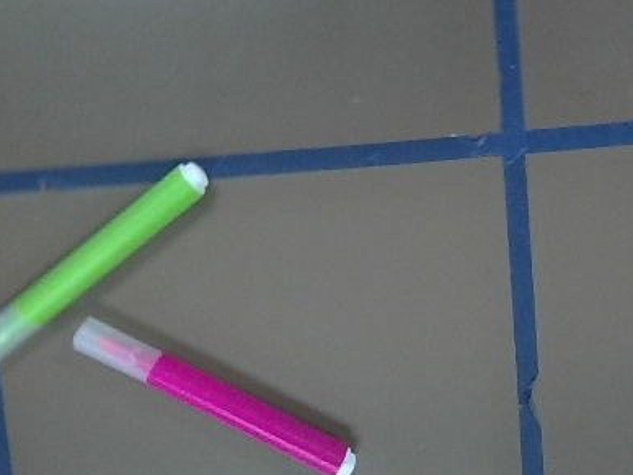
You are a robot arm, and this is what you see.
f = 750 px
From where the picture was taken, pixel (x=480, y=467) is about 32.8 cm away.
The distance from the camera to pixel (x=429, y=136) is 32.4 cm.
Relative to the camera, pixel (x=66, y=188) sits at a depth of 33.5 cm.
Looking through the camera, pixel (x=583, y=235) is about 32.1 cm away.
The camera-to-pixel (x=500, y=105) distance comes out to 32.1 cm.
